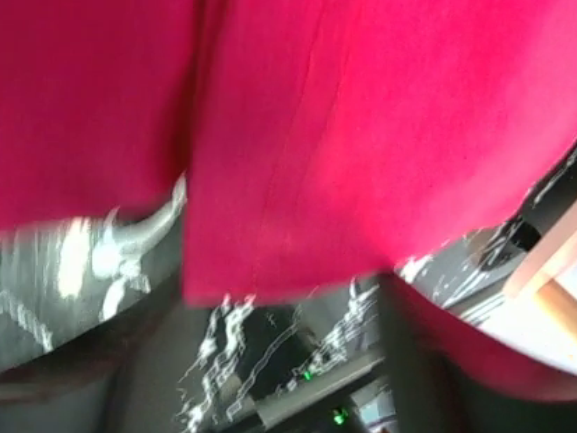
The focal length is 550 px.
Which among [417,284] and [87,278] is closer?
[87,278]

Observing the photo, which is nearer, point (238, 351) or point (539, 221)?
point (238, 351)

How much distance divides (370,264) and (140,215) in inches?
2.33

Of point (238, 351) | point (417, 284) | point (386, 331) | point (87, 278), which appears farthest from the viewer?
point (417, 284)

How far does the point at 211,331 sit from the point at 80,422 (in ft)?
0.513

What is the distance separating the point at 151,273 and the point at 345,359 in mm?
253

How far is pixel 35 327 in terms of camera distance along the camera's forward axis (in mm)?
147

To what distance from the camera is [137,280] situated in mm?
160

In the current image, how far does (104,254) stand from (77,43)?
0.072m

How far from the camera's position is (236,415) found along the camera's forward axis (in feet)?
1.066

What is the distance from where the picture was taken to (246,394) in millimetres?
305

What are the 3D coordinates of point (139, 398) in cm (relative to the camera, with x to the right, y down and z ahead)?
(-2.3, 2.8, 8.5)

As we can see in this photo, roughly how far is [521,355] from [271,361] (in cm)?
21.6

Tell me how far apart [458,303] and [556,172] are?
0.532 ft

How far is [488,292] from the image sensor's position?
1.782 feet

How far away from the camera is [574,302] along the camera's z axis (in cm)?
50.5

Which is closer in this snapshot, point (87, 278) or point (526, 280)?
point (87, 278)

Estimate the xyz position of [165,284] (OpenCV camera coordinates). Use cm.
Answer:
(-2.8, 1.6, 12.7)

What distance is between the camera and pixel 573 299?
0.508m

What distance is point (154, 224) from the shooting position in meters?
0.146

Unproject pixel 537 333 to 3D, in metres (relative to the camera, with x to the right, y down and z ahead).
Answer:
(0.285, 0.133, 0.626)

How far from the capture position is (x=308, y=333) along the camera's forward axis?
29.2 cm

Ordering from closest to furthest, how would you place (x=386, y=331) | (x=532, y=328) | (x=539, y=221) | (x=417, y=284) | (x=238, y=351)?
(x=386, y=331) → (x=238, y=351) → (x=417, y=284) → (x=539, y=221) → (x=532, y=328)
